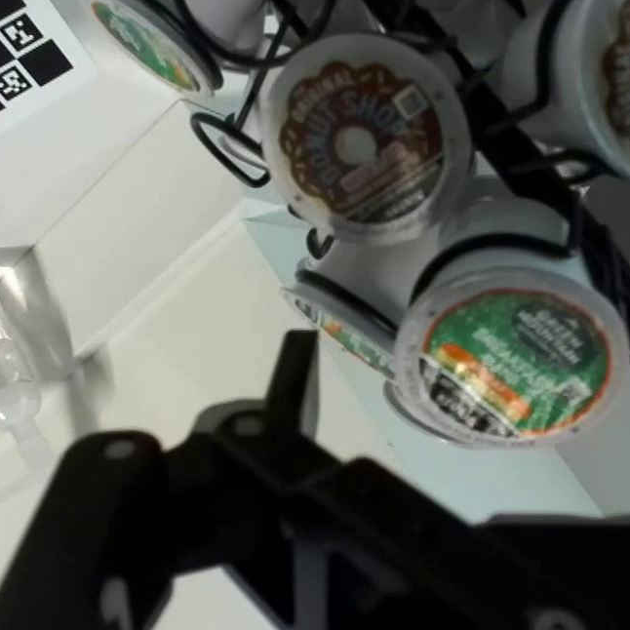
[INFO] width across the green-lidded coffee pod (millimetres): 45
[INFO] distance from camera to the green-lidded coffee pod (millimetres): 152
